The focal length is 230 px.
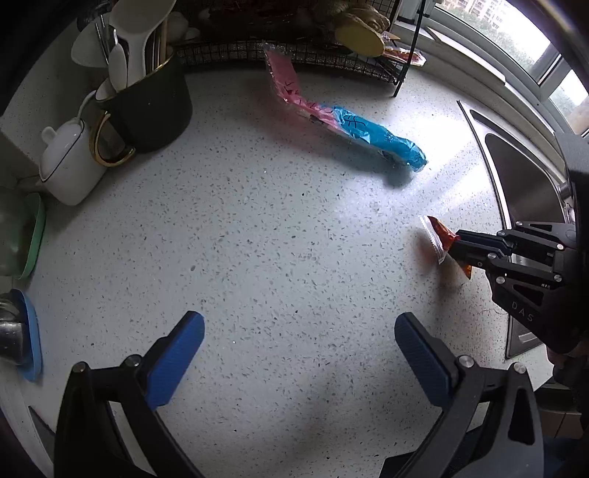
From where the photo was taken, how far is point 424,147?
208 mm

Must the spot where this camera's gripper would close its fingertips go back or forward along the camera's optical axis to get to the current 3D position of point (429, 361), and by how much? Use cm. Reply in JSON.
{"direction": "back", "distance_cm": 6.4}

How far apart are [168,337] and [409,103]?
1.132ft

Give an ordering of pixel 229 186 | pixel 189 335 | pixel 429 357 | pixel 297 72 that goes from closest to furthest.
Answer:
1. pixel 429 357
2. pixel 189 335
3. pixel 229 186
4. pixel 297 72

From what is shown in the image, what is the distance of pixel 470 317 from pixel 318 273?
6.16 inches

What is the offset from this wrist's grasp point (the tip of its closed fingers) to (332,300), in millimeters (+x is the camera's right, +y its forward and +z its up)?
(25, 26, -5)

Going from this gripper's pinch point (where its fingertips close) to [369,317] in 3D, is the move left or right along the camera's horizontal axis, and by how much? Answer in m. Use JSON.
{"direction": "right", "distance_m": 0.053}

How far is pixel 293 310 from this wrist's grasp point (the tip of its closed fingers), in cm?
2.4

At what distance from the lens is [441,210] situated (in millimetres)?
186

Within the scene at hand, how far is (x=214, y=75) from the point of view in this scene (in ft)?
0.707

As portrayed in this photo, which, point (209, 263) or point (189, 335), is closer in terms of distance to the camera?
point (189, 335)

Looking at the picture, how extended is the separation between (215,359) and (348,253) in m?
0.125

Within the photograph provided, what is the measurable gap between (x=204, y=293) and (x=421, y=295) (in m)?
0.169

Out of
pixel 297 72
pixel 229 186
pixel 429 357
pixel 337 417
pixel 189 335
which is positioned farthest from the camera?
pixel 297 72

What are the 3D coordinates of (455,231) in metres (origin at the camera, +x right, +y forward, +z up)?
(0.155, 0.181, 0.014)

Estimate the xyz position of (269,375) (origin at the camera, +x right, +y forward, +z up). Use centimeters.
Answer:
(-2.0, 13.8, -9.1)

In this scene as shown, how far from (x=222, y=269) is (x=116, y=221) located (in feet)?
0.391

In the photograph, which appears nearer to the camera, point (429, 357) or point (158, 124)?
point (429, 357)

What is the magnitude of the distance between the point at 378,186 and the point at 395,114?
0.391 feet

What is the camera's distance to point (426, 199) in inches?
7.37

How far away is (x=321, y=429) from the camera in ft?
0.422

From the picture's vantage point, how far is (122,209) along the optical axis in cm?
16.1

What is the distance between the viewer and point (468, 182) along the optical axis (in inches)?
7.94

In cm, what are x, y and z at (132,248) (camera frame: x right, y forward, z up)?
(-13.9, 15.3, -0.2)

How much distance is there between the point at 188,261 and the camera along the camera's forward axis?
6.10 inches

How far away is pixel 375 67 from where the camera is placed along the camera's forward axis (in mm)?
198

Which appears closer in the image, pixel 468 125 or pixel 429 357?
pixel 429 357
